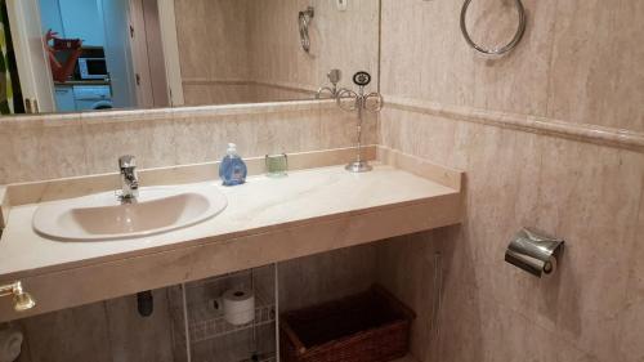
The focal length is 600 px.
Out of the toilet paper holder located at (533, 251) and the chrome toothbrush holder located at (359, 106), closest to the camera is the toilet paper holder.
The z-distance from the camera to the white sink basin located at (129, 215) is 1.8 metres.
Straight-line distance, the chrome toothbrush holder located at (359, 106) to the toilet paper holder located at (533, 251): 0.9 metres.
